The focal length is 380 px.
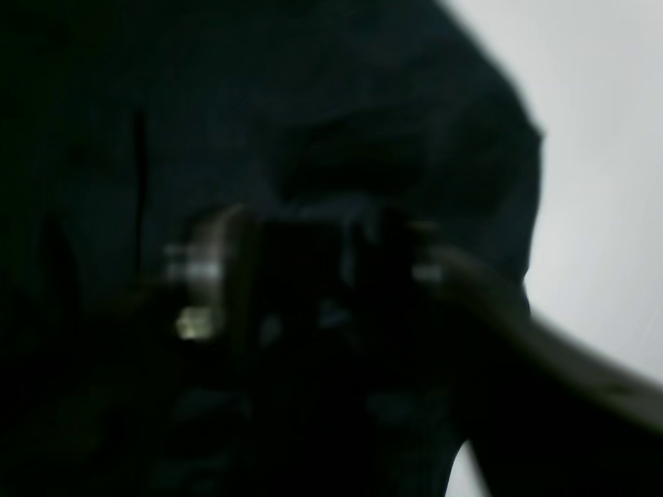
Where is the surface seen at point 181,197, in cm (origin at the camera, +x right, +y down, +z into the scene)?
(-6.0, -2.1, 15.0)

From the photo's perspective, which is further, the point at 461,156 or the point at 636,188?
the point at 636,188

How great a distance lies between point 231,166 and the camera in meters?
0.153

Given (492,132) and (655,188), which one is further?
(655,188)

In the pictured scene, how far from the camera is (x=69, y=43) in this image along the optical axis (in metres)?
0.133

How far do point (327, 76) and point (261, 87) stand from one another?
0.090 ft

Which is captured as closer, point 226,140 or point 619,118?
point 226,140

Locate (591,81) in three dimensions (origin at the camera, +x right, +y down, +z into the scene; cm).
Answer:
(14.3, -9.2, 21.4)

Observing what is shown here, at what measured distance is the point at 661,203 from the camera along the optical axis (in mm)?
247

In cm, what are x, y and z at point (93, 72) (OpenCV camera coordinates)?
(-8.9, -6.6, 13.7)

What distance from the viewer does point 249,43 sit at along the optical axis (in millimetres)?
147

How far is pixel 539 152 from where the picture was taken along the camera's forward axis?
0.667 ft

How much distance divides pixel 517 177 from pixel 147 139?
16.5cm

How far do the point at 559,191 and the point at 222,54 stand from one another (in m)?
0.196

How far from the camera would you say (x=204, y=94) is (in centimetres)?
14.7

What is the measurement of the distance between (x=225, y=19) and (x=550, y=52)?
16.7 cm

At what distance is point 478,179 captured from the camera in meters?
0.177

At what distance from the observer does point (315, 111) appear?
0.156m

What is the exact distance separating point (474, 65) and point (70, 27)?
0.537ft

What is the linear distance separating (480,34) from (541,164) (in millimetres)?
76

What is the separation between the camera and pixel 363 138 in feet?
0.525
